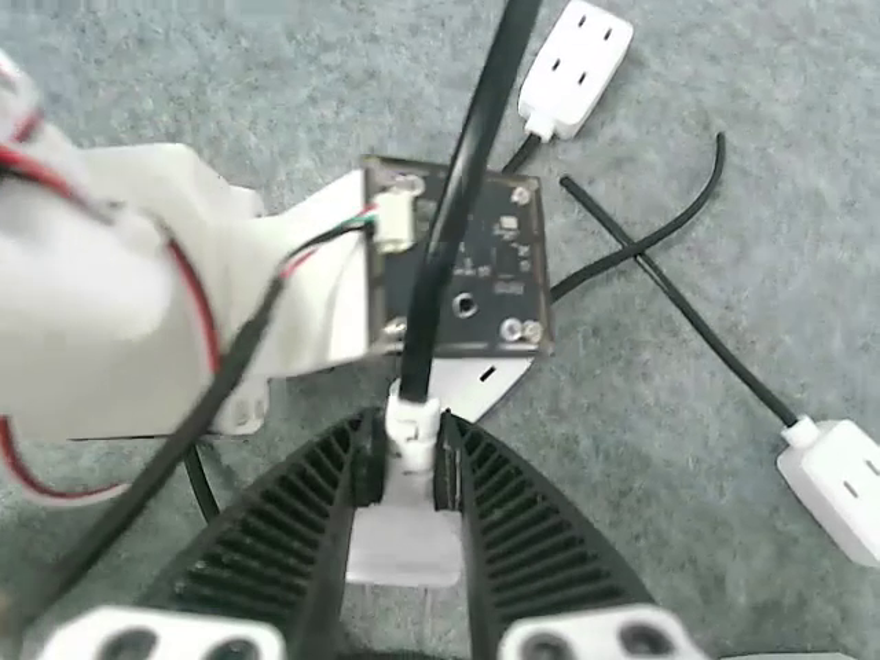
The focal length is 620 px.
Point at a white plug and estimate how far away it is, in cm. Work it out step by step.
Pixel: (582, 54)
Edges: (538, 53), (603, 92)
Span in pixels = √((603 − 538)² + (92 − 53)²) = 76 px
Real span ≈ 3.0 cm
Depth = focal length × real span / span in pixels = 620 × 3.0 / 76 = 24.5 cm
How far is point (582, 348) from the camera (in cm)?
25.0
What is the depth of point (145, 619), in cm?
7.4
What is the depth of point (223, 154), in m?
0.27
